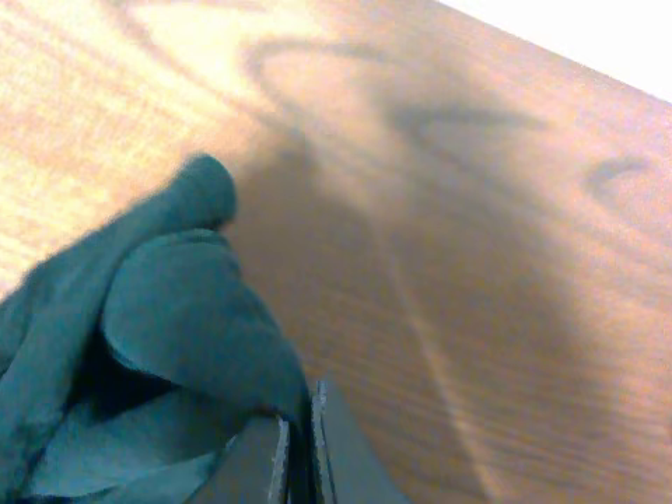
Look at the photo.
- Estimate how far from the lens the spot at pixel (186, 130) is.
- Depth: 25.8 centimetres.
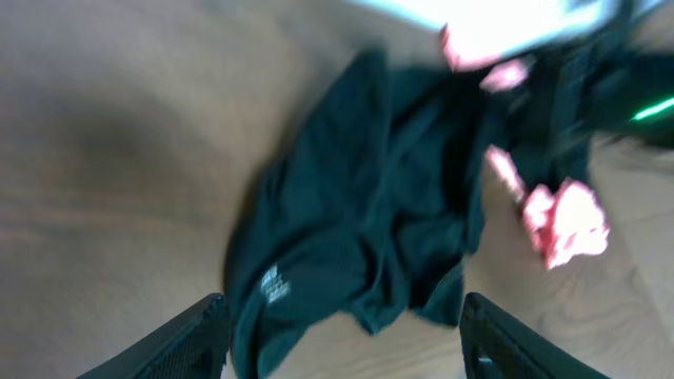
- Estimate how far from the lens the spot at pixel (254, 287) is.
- Depth: 28.2 centimetres.
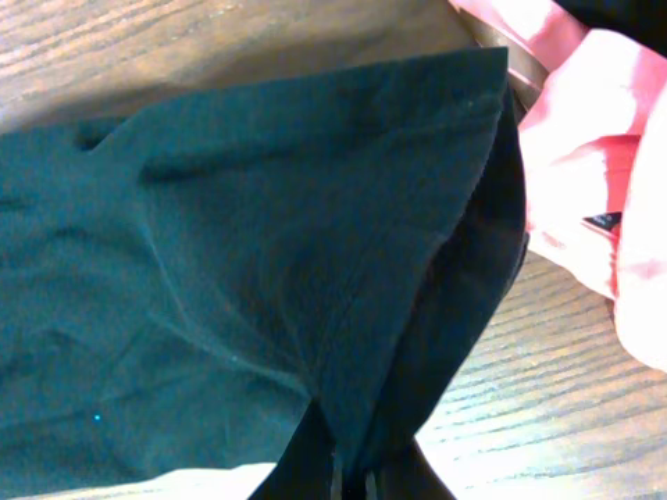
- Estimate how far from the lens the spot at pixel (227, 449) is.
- Depth: 21.3 centimetres.
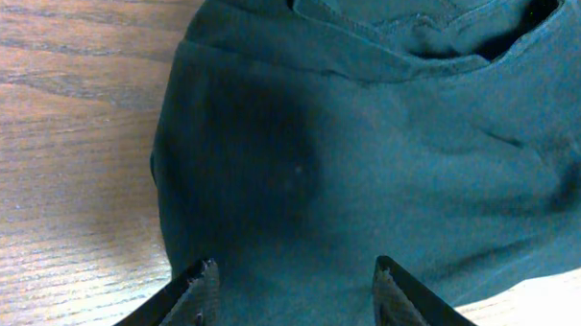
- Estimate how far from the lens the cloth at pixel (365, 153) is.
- Depth: 16.1 centimetres.
